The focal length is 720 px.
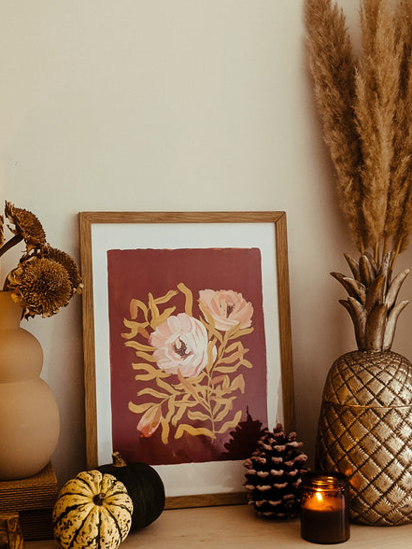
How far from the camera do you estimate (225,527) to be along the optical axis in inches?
44.1

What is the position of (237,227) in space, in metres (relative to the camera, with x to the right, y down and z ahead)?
(0.06, -0.08, 1.29)

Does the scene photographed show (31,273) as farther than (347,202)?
No

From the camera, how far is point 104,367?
120cm

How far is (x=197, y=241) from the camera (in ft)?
4.17

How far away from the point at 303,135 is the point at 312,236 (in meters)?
0.19

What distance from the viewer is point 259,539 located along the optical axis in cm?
107

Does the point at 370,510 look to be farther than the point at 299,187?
No

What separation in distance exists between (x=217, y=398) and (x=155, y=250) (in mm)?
279

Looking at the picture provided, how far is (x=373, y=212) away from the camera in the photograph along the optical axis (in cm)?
127

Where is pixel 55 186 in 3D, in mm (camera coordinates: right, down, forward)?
(-259, -151, 1228)

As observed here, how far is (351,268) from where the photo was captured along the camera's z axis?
1.25 m

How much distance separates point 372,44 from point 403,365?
0.55 metres

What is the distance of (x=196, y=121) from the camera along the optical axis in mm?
1294

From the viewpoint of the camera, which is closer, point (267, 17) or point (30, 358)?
point (30, 358)

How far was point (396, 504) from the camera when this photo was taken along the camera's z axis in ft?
3.70

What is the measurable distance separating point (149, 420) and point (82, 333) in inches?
7.4

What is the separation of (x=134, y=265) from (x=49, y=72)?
14.0 inches

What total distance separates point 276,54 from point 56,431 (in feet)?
2.54

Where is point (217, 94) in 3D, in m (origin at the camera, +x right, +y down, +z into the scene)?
(0.02, -0.32, 1.30)

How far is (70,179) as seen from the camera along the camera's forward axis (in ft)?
4.05
